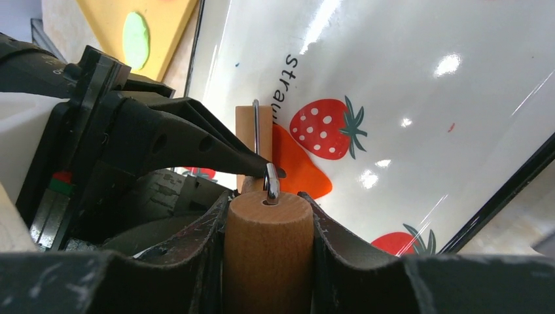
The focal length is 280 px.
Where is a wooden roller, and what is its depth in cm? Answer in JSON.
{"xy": [266, 276], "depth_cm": 8.9}
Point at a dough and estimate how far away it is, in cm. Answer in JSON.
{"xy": [135, 40], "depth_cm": 35.1}
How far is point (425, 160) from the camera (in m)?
0.176
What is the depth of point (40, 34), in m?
0.598
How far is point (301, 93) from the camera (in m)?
0.222
